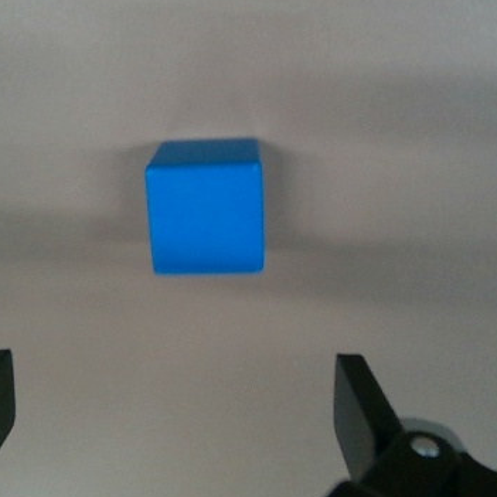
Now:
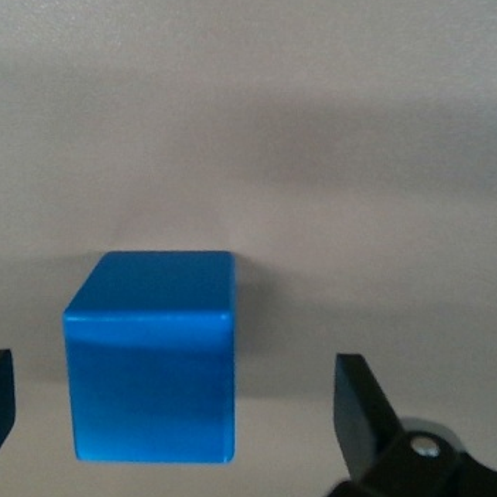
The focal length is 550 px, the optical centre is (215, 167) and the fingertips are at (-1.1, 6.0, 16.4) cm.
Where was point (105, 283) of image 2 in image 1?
[170, 152]
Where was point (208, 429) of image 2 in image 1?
[246, 246]
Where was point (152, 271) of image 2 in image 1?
[200, 148]
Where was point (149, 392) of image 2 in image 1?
[204, 221]
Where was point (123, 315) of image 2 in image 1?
[186, 168]
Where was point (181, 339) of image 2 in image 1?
[227, 182]
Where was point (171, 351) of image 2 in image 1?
[220, 191]
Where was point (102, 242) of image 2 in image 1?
[161, 133]
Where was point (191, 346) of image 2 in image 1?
[234, 187]
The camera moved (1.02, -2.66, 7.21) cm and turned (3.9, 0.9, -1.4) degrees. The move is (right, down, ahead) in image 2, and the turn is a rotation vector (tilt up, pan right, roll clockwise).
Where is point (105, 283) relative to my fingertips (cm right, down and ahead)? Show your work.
Same point in image 1: (170, 152)
Lens distortion: small
Without the rotation = (170, 152) rotated by (-3.9, -0.9, 1.4) degrees = (161, 188)
Parallax in y = 188 - 283 = -95 px
Pixels from centre = 188 - 167 = 21 px
Depth = (focal length * move down - pixels from centre * move ahead) / parallax = (550 * (-2.66) - 21 * 7.21) / (-95) = (-1463 - 151.41) / (-95) = -1614.41 / (-95) = 17.0 cm
Right of the camera = (x - centre x) * depth / focal length = (105 - 215) * 17.0 / 550 = -3.4 cm
Down from the camera = (y - centre y) * depth / focal length = (283 - 167) * 17.0 / 550 = 3.6 cm
Offset = (right, down, depth) - fingertips = (-3.4, 3.6, 17.0) - (-1.1, 6.0, 16.4) = (-2.3, -2.4, 0.6) cm
If I closed now, would that point be between the fingertips? no
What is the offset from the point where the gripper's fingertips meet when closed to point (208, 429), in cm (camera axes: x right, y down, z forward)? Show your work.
Same point in image 1: (246, 246)
Lens distortion: small
Without the rotation = (246, 246) rotated by (-3.9, -0.9, 1.4) degrees = (235, 285)
Parallax in y = 285 - 429 = -144 px
Pixels from centre = 285 - 167 = 118 px
Depth = (focal length * move down - pixels from centre * move ahead) / parallax = (550 * (-2.66) - 118 * 7.21) / (-144) = (-1463 - 850.78) / (-144) = -2313.78 / (-144) = 16.1 cm
Right of the camera = (x - centre x) * depth / focal length = (208 - 215) * 16.1 / 550 = -0.2 cm
Down from the camera = (y - centre y) * depth / focal length = (429 - 167) * 16.1 / 550 = 7.7 cm
Offset = (right, down, depth) - fingertips = (-0.2, 7.7, 16.1) - (-1.1, 6.0, 16.4) = (0.9, 1.7, -0.3) cm
If I closed now, would that point be between the fingertips? maybe
